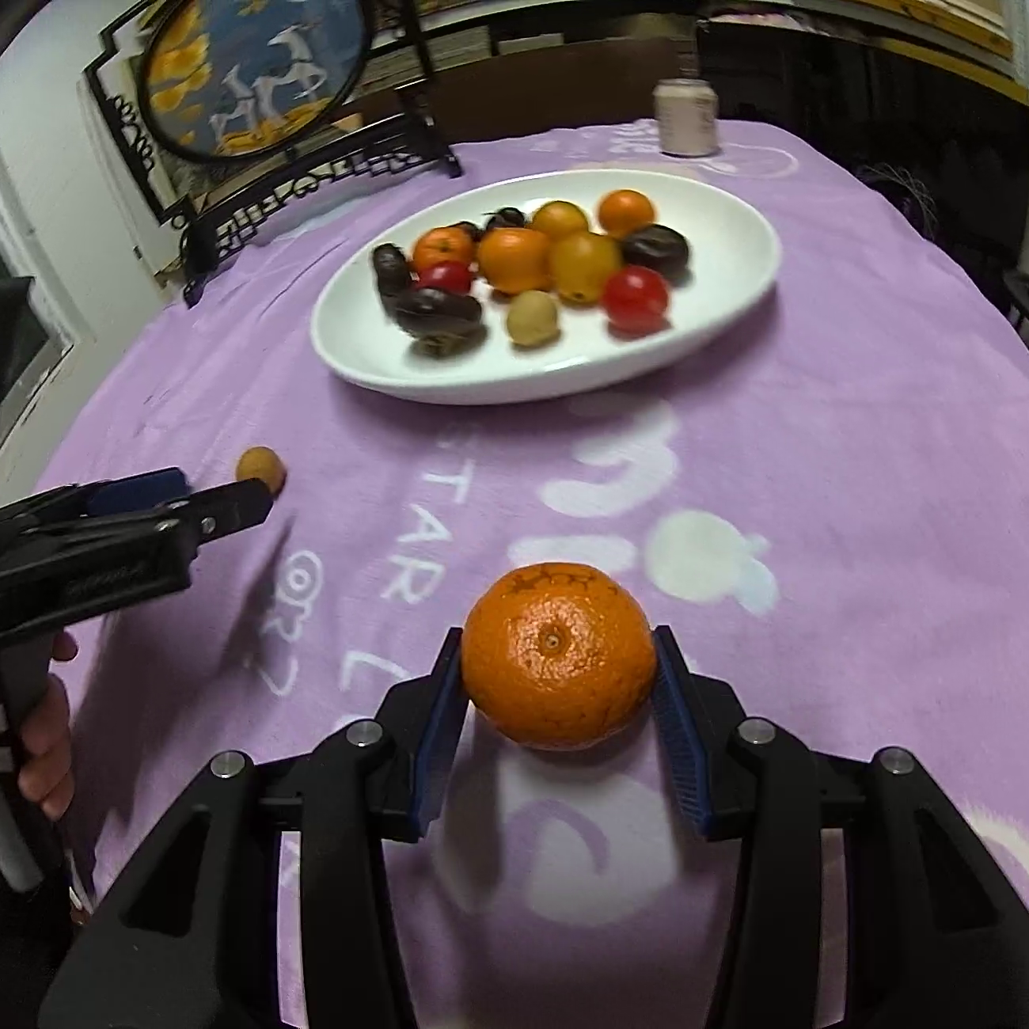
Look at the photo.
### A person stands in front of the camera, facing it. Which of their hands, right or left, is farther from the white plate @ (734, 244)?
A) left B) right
B) right

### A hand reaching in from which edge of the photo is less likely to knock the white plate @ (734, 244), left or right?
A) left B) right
A) left

